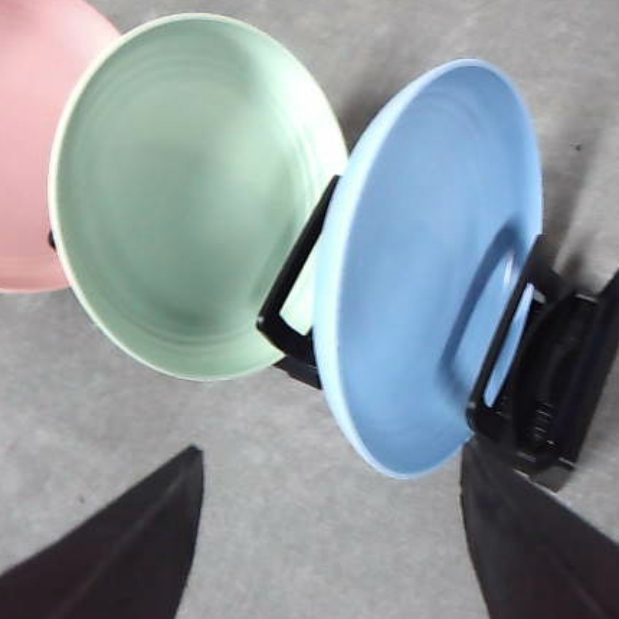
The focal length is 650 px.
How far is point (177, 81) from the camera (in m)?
0.356
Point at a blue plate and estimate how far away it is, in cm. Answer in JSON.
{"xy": [434, 219], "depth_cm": 33.3}
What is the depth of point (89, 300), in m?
0.313
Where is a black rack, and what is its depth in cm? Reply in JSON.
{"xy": [536, 423], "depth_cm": 36.9}
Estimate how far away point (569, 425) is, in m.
0.309
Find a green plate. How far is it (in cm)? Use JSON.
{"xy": [199, 146], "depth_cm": 37.5}
